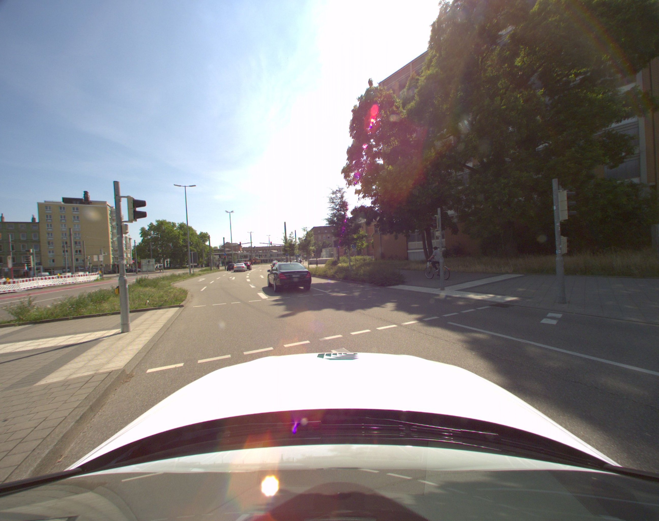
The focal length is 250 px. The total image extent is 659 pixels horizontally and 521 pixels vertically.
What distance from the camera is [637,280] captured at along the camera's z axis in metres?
8.71

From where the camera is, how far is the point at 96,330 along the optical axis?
6.02 meters

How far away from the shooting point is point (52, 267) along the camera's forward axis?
76.1 meters

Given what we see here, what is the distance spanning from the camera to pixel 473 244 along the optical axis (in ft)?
97.1

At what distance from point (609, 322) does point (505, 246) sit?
646 inches

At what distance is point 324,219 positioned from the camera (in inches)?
685

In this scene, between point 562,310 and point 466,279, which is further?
point 466,279

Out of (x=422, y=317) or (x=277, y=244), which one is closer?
(x=422, y=317)

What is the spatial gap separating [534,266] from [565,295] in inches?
261

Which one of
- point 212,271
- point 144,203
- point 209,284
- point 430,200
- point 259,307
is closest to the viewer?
point 144,203

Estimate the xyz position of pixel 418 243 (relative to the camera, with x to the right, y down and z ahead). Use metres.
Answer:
(12.12, -2.25, 35.41)

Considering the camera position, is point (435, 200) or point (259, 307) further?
point (435, 200)

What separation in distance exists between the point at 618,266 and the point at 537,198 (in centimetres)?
825

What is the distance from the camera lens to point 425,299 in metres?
8.70

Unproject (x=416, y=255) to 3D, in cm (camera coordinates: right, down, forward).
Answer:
(1191, -58, 3551)

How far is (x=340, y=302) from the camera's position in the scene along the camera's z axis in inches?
349

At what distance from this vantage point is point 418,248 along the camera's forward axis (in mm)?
35403

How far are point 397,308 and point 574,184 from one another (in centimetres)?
1615

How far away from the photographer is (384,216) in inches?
1019

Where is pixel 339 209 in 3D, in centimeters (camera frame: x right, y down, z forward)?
(42, -366, 1839)

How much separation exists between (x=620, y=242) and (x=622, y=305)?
16.9m

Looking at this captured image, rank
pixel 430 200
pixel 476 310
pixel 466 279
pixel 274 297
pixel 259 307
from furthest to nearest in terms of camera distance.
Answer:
pixel 430 200
pixel 466 279
pixel 274 297
pixel 259 307
pixel 476 310

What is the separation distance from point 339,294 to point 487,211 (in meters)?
10.8
